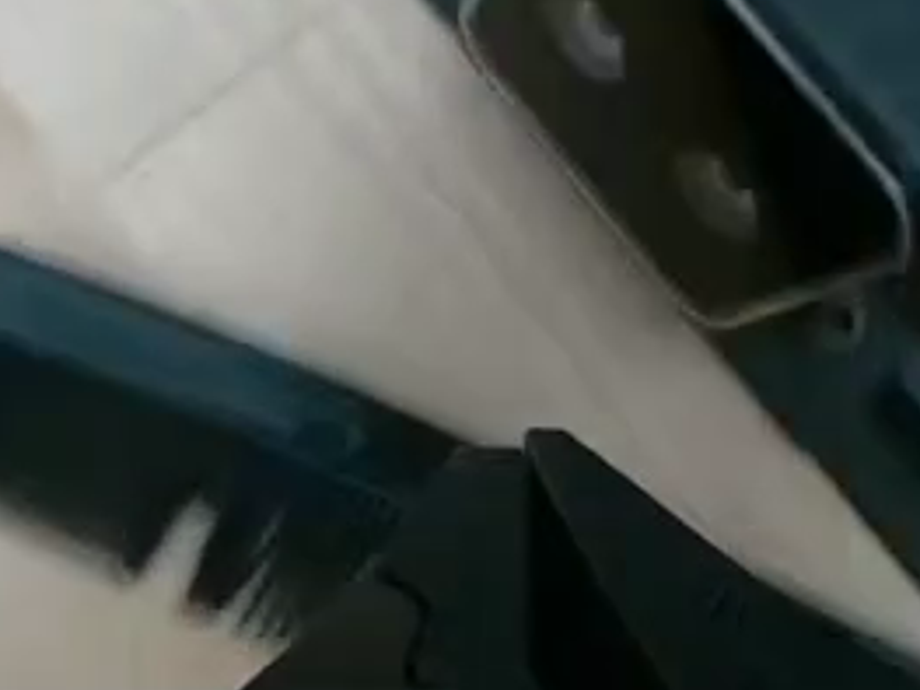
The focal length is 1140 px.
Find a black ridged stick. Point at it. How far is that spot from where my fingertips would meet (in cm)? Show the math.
Where the fingertips would meet: at (516, 469), depth ≈ 11.0 cm
Black ridged stick: at (124, 429), depth ≈ 12.0 cm
Forward = object depth − fingertip depth = 12.0 − 11.0 = 1.0 cm
Right of the fingertips ≈ -4.1 cm
Down from the fingertips ≈ -0.2 cm
Distance = √(forward² + right² + down²) = √(1.0² + (-4.1)² + (-0.2)²) = 4.2 cm
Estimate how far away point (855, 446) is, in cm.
12.2
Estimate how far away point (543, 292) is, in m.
0.125
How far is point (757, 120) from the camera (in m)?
0.086
